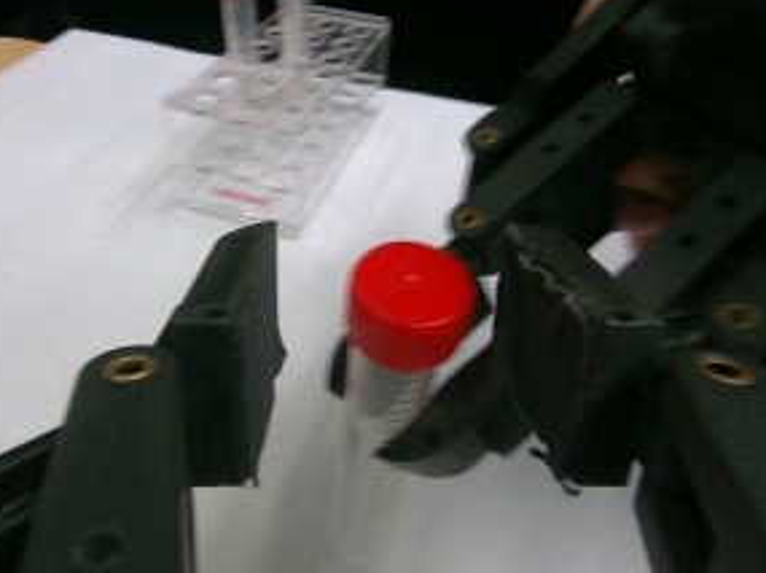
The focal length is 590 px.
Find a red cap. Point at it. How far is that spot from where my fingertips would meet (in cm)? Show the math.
Where the fingertips would meet: at (385, 289), depth ≈ 11.4 cm
Red cap: at (412, 297), depth ≈ 9.6 cm
Forward = object depth - fingertip depth = 9.6 - 11.4 = -1.8 cm
Right of the fingertips ≈ 0.3 cm
Down from the fingertips ≈ 0.0 cm
Straight-line distance = √(forward² + right² + down²) = √((-1.8)² + 0.3² + 0.0²) = 1.8 cm
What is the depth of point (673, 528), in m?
0.06
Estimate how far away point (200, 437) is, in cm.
8.0
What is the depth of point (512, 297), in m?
0.09
